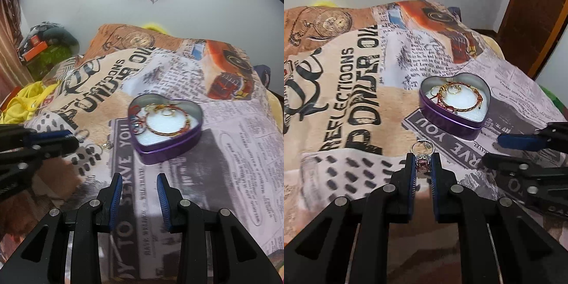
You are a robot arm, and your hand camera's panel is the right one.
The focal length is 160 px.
gripper aperture needed for the purple heart-shaped tin @ (449, 128)? (Unit: millimeters) Tell me briefly.

roughly 90mm

So how far away from us is the pink stone @ (423, 161) in this picture? (Unit: millimeters) Tell me briefly.

The pink stone @ (423, 161) sits about 131mm away.

What's the camera's distance to the purple heart-shaped tin @ (449, 128)? (Unit: millimeters) Tell me briefly.

It's about 194mm away.

